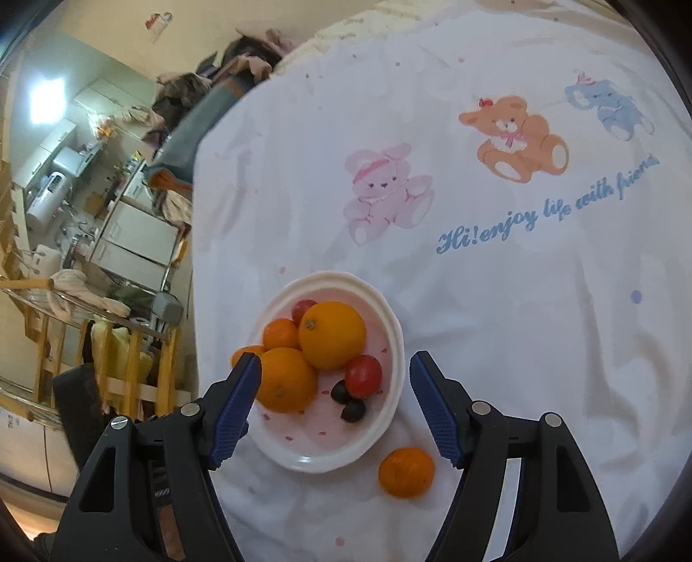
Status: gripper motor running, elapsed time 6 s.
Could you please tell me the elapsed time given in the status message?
The elapsed time is 6 s.
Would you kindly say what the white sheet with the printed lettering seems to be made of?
It seems to be made of fabric.
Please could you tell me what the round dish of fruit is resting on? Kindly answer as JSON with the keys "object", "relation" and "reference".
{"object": "round dish of fruit", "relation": "on", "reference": "white printed cloth"}
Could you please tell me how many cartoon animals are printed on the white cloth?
There are three cartoon animals printed on the white cloth.
Determine the distance from the surface at (x=235, y=299) to the tablecloth at (x=519, y=302). Measure in inches.
From the surface at (x=235, y=299) to the tablecloth at (x=519, y=302) it is 13.2 inches.
